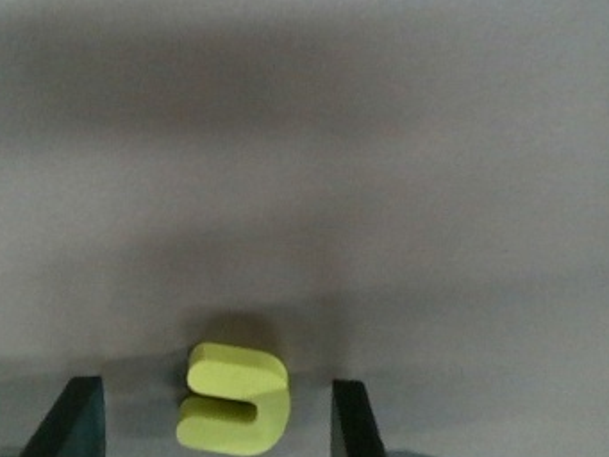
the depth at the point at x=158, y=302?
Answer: 0.154 m
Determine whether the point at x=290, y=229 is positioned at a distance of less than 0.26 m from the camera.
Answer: yes
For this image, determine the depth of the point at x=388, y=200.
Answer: 0.150 m
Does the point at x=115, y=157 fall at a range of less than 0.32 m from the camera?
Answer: yes
